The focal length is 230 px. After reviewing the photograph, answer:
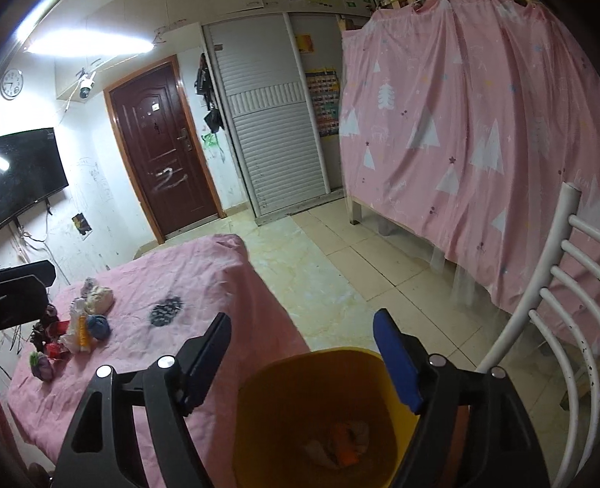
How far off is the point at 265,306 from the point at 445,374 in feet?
0.903

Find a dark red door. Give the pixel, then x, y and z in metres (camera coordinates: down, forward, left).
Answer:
(162,149), at (-1.049, 2.067, 1.478)

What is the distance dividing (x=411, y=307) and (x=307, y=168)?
5.074 feet

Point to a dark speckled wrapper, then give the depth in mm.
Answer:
(165,311), 235 mm

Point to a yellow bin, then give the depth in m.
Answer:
[295,380], 0.292 m

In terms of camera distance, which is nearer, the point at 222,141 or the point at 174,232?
the point at 222,141

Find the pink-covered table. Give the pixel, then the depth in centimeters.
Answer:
(208, 278), 26.1 centimeters

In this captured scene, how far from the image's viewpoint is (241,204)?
2636 mm

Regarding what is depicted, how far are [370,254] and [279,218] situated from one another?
1035 millimetres

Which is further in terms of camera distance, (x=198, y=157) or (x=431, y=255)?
(x=198, y=157)

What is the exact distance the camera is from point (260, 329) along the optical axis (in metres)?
0.288

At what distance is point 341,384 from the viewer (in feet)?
1.006

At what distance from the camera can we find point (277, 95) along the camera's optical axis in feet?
5.576

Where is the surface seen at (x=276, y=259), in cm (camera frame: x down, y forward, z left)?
(11.2, 164.4, 16.6)

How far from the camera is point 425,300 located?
3.403ft

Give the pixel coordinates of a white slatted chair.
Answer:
[557,300]

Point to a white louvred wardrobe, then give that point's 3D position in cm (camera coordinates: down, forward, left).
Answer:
(276, 130), at (-98.4, 184.0, 19.8)

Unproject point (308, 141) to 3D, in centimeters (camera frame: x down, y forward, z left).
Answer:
(-93.3, 198.2, -7.9)

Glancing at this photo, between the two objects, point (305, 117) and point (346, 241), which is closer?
point (346, 241)

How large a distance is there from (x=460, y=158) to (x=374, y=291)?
0.803 meters

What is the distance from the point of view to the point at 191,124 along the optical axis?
2.027 meters

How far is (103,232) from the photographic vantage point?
164.9cm

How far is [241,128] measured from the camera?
1734mm
